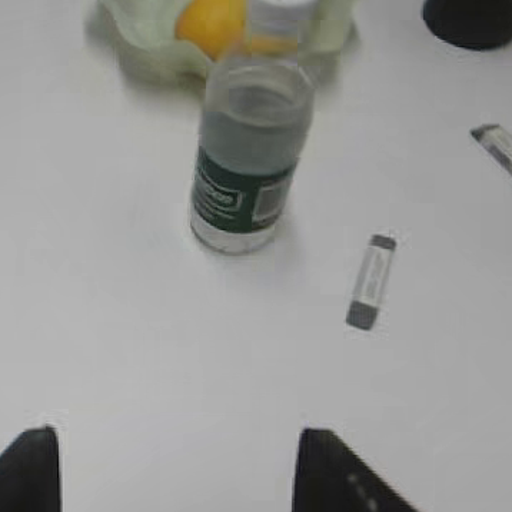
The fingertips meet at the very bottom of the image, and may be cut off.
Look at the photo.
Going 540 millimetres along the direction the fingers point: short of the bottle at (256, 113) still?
No.
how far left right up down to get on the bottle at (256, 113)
Right: 43 millimetres, up: 34 millimetres.
